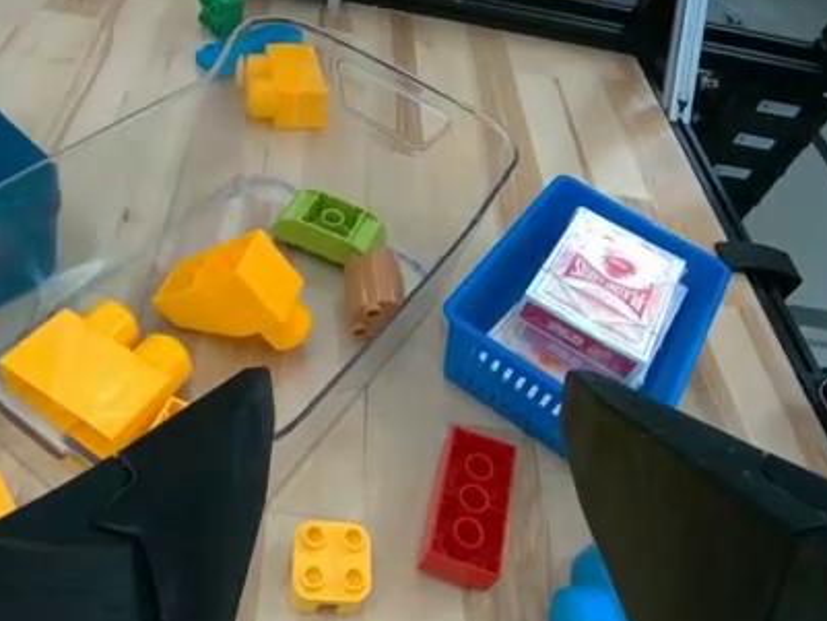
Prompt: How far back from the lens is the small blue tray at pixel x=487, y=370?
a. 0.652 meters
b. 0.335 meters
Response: b

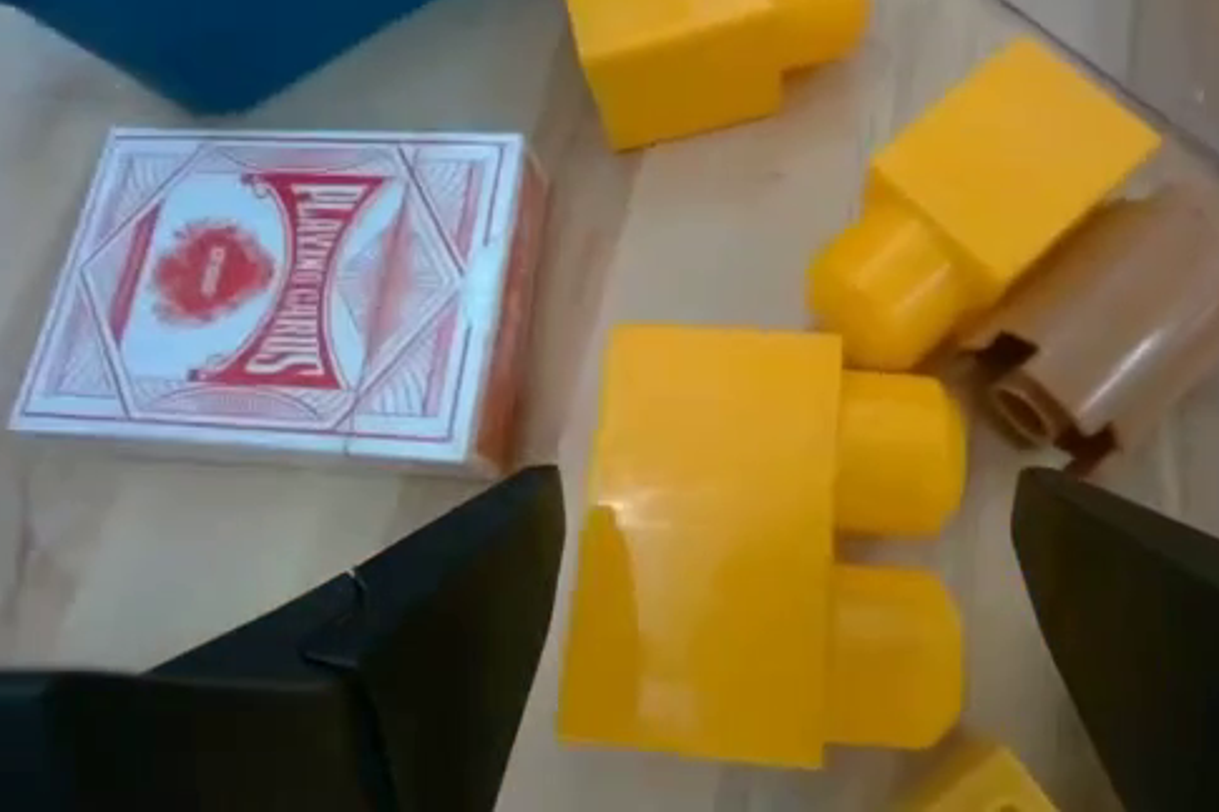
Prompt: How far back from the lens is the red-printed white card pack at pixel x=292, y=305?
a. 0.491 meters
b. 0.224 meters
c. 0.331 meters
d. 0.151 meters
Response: d

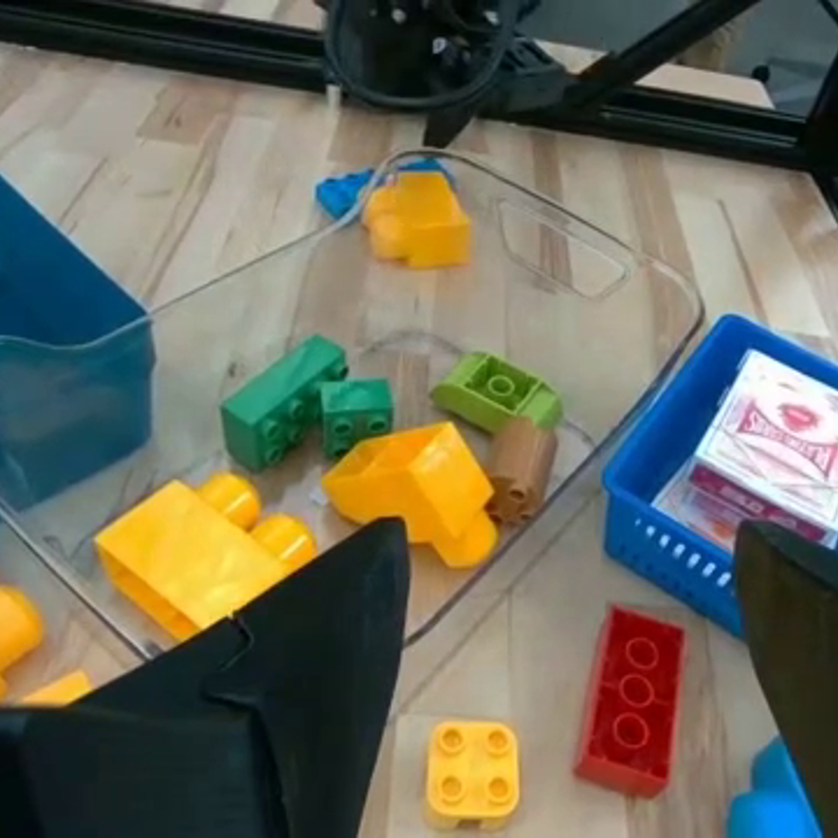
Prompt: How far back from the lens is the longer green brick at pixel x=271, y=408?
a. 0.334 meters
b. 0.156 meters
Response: a

